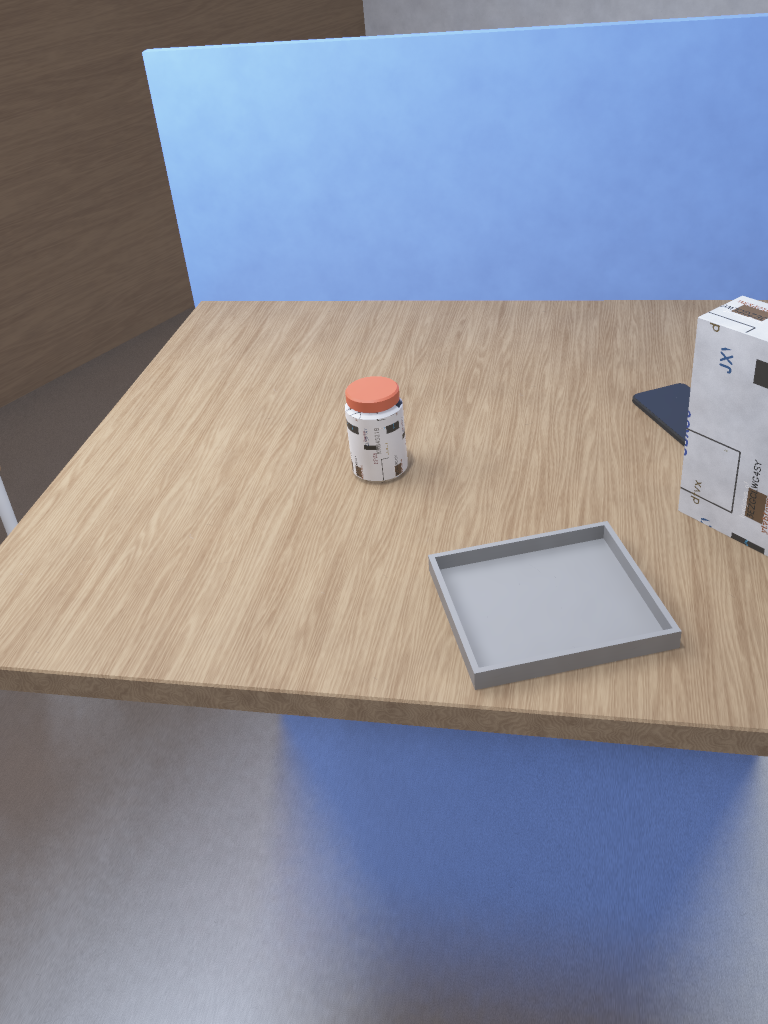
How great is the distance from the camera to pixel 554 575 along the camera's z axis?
0.914 metres

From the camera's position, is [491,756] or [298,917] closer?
[298,917]

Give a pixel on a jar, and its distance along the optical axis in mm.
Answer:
(376, 429), 1027 mm

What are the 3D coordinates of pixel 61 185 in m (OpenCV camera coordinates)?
(-1.042, -1.055, 3.213)

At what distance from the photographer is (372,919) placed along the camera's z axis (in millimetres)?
1639

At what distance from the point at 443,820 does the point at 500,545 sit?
1.001 metres

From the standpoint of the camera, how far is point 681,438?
3.536 ft

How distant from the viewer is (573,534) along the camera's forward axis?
0.943 m

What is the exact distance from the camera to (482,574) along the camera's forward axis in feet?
3.032

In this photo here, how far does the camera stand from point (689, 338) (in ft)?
4.219

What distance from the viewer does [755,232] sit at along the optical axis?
131.1cm

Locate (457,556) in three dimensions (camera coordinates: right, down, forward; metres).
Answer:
(0.069, 0.042, 0.931)

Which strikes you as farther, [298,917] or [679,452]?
[298,917]

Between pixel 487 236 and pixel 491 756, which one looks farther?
pixel 491 756

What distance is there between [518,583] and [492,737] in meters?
1.096

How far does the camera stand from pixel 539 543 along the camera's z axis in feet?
3.089

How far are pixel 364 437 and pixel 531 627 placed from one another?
11.41 inches

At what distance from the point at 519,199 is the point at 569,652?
760 mm
